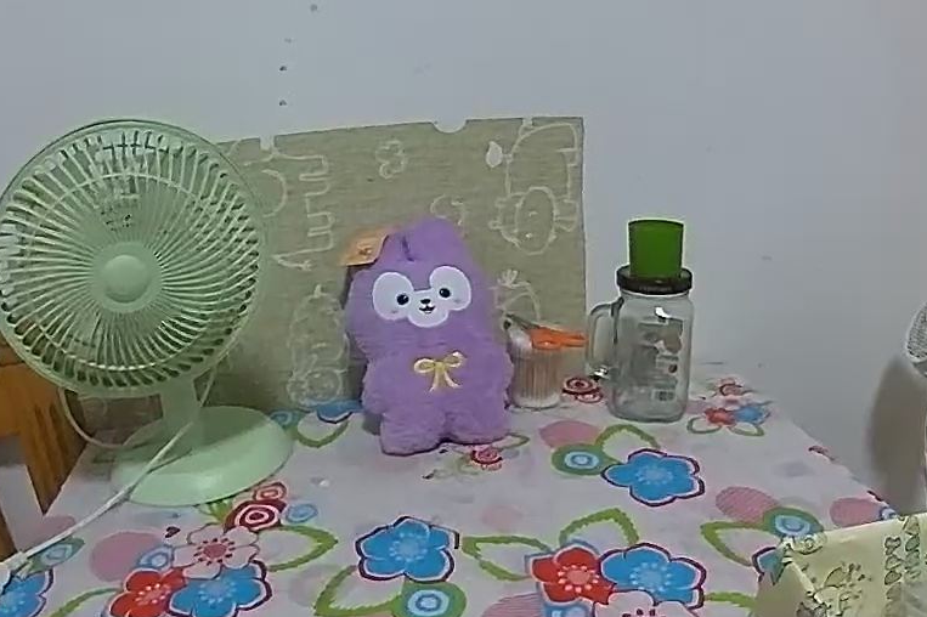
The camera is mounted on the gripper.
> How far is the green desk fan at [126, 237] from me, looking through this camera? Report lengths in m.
Approximately 0.490 metres.
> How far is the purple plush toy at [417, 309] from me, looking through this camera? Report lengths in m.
Approximately 0.676 metres.
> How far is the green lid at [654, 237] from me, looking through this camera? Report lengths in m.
Approximately 0.641 metres.
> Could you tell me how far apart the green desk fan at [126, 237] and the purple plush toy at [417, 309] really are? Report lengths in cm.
approx 27.7 centimetres
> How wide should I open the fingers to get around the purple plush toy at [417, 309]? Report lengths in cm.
Approximately 12.8 centimetres.
